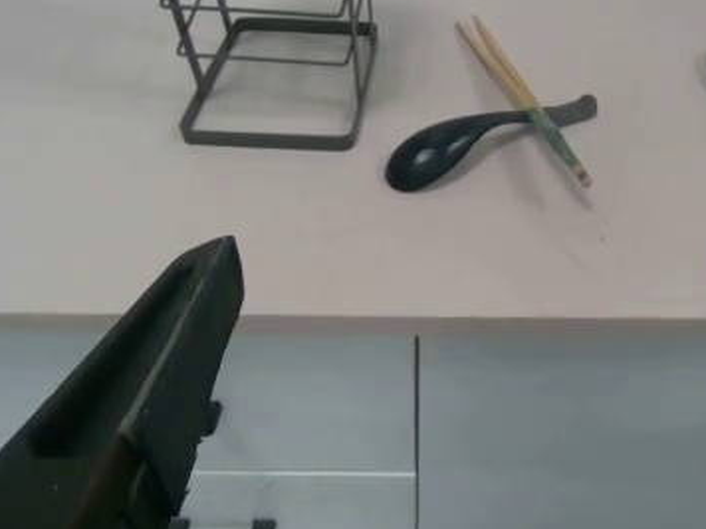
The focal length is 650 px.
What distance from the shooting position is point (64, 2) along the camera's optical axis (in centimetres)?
57.1

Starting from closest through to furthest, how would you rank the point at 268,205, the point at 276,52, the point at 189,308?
the point at 189,308 < the point at 268,205 < the point at 276,52

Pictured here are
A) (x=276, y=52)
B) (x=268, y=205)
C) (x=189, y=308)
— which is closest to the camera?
(x=189, y=308)

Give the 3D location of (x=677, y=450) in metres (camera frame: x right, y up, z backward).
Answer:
(0.249, -0.144, -0.468)

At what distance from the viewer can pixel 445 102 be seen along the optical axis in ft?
1.480

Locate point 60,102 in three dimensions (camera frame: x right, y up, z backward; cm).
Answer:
(-19.7, 11.0, -46.8)

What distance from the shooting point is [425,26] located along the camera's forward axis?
0.529 m

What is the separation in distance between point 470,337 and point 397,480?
245mm

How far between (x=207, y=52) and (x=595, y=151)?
0.291 m

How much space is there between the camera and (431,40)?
0.513m

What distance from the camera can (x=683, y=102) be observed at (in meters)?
0.449

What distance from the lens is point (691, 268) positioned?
33.4 cm

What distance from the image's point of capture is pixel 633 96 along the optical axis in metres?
0.453

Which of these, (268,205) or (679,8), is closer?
(268,205)

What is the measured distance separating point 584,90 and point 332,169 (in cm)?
20.2

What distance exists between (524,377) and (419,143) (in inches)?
6.14

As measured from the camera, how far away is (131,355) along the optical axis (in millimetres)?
97

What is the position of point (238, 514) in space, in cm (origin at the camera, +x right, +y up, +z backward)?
(-10.3, -22.7, -59.4)

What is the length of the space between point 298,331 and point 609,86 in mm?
302

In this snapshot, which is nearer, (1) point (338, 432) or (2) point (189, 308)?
(2) point (189, 308)

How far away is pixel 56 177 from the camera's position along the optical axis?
41.3cm

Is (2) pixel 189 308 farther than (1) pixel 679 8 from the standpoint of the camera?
No

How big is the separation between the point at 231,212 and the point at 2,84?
226mm
